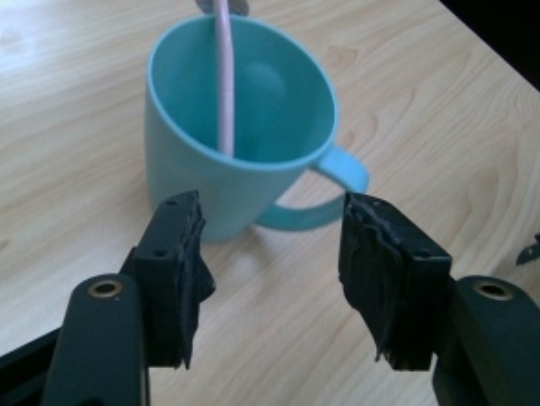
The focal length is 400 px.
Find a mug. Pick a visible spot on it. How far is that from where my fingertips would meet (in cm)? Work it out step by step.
Where the fingertips would meet: at (266, 244), depth ≈ 11.4 cm
Mug: at (284, 95), depth ≈ 21.4 cm
Ahead = object depth − fingertip depth = 21.4 − 11.4 = 10.0 cm
Right of the fingertips ≈ 1.8 cm
Down from the fingertips ≈ -7.4 cm
Straight-line distance = √(ahead² + right² + down²) = √(10.0² + 1.8² + (-7.4)²) = 12.6 cm
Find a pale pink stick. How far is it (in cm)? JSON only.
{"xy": [226, 82], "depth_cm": 18.2}
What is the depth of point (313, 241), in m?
0.267
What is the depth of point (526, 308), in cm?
6.5
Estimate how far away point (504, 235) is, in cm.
31.8
